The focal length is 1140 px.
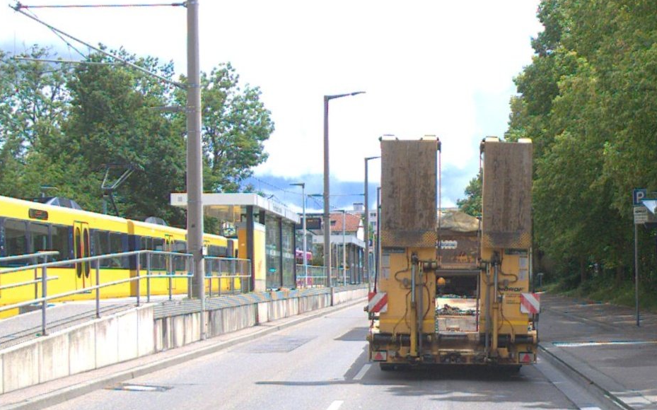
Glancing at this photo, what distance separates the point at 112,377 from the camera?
16224 mm

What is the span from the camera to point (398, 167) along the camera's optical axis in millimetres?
16452

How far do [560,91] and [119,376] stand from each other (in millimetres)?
25861

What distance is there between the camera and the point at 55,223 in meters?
32.9

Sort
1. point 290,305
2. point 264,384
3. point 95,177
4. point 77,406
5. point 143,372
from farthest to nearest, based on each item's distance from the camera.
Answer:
point 95,177 > point 290,305 > point 143,372 > point 264,384 > point 77,406

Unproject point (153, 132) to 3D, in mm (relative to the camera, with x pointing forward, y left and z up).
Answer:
(64188, 9430, 3736)

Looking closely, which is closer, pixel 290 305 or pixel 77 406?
pixel 77 406

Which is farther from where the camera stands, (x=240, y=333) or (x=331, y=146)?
(x=331, y=146)

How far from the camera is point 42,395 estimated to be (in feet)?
45.4

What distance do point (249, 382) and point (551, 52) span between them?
31091mm

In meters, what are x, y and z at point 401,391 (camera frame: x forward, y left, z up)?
(15.22, -0.97, -2.39)

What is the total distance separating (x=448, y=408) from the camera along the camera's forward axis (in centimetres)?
1327

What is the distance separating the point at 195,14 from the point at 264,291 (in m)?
10.5

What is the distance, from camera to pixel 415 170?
53.9 feet

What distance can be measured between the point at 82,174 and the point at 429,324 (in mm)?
46479

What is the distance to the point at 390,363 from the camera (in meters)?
16.6

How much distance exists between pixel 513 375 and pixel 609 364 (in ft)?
5.25

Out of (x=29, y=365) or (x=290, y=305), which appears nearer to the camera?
(x=29, y=365)

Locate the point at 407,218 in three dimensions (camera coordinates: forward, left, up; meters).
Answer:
(16.40, -1.13, -0.17)

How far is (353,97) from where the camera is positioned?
5448cm

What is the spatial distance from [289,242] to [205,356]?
721 inches

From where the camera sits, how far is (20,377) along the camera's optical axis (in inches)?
564

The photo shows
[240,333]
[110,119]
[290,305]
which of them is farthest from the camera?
[110,119]
